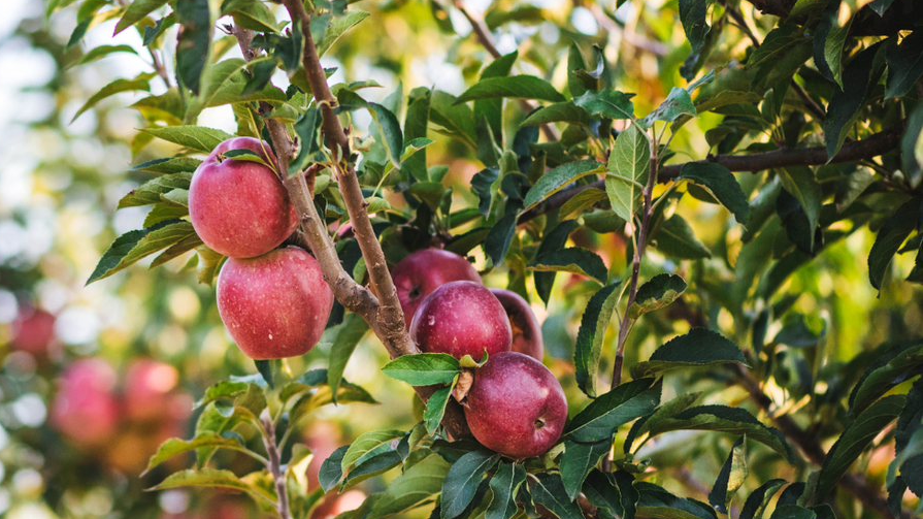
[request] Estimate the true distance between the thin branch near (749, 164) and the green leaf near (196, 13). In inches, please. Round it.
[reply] 19 inches
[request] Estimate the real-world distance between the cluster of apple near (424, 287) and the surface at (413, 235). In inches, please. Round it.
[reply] 4 inches
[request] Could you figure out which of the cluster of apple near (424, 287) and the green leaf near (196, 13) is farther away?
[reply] the cluster of apple
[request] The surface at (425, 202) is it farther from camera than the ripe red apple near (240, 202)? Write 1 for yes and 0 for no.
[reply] 1
